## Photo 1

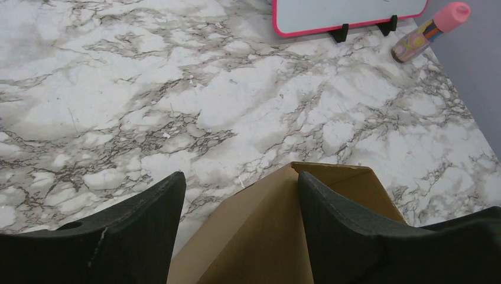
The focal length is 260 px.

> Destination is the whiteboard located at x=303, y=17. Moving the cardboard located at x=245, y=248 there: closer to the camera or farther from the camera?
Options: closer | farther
farther
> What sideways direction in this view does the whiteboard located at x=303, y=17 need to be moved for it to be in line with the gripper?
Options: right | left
left
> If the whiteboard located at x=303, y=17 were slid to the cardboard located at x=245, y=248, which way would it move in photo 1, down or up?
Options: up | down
down
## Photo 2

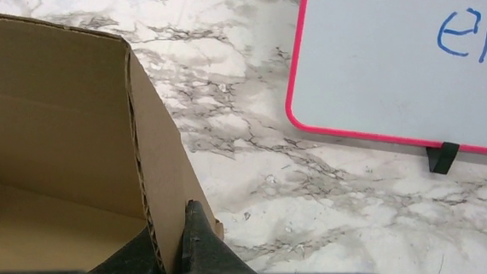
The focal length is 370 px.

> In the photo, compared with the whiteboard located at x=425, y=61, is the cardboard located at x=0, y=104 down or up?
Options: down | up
down
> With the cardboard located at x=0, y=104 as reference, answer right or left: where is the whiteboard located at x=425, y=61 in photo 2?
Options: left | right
right
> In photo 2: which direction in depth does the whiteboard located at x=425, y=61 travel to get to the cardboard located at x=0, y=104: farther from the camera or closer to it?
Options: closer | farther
closer
